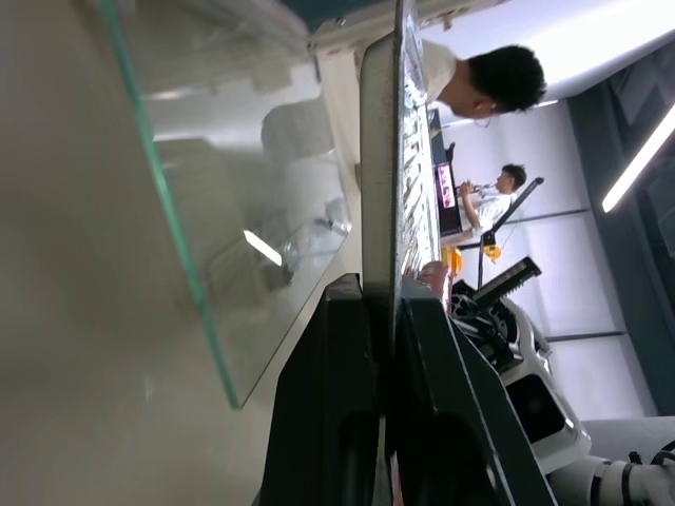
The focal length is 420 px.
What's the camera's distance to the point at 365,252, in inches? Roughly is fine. The depth is 3in.
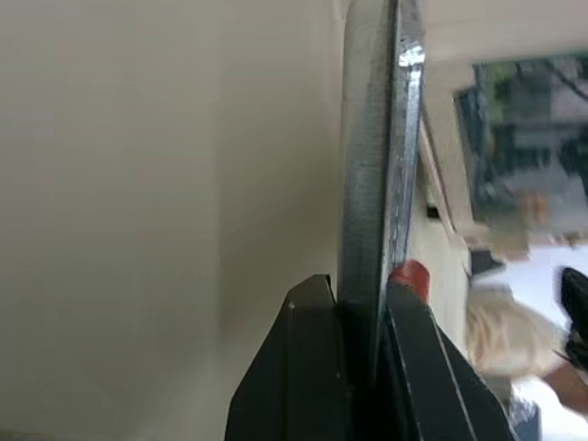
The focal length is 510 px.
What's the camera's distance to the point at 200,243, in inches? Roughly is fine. The depth is 5in.
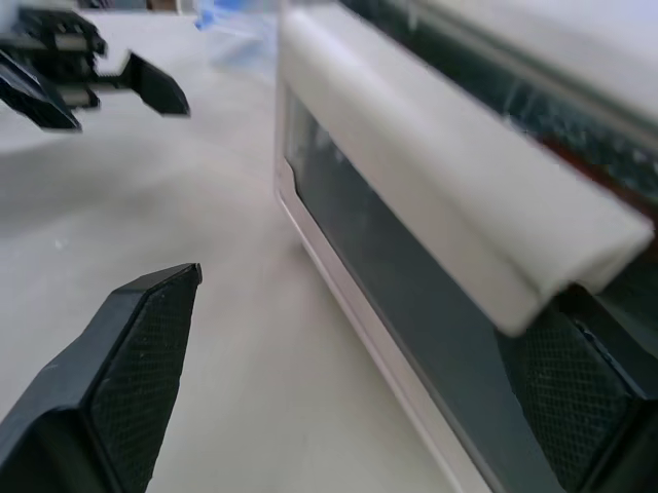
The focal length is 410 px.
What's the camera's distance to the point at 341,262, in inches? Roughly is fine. The depth is 8in.
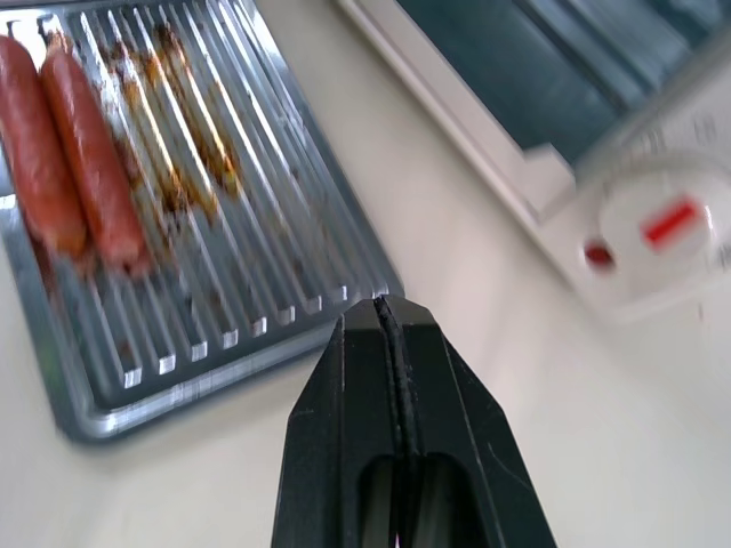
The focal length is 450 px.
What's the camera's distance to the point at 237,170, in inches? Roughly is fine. The depth is 8in.
